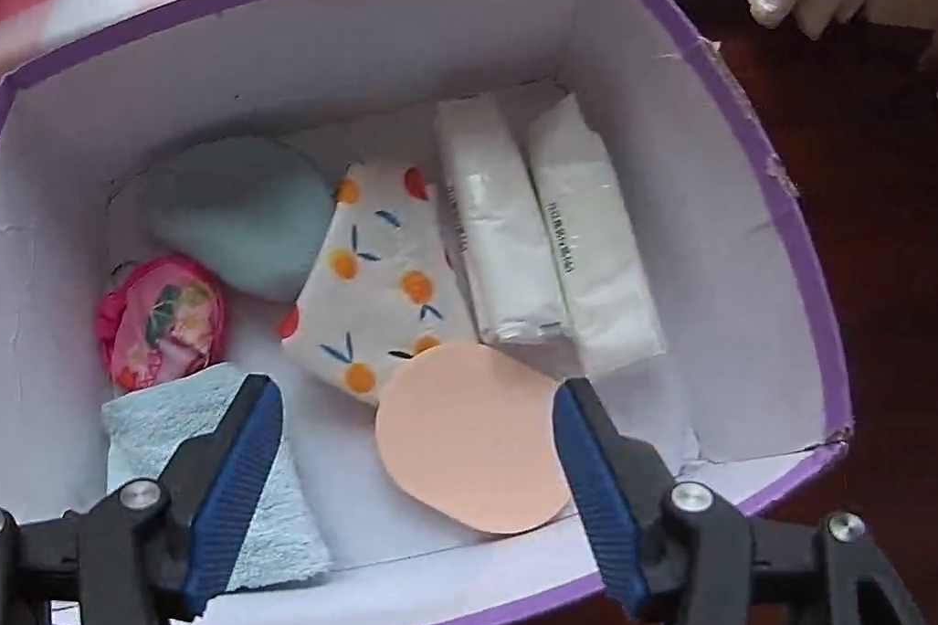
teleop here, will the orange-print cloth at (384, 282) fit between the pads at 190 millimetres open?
yes

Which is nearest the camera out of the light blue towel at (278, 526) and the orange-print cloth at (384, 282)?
light blue towel

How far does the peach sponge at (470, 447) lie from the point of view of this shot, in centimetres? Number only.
23.7

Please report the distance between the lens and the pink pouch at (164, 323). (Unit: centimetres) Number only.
25.3

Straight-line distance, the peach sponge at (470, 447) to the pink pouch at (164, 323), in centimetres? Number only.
15.6

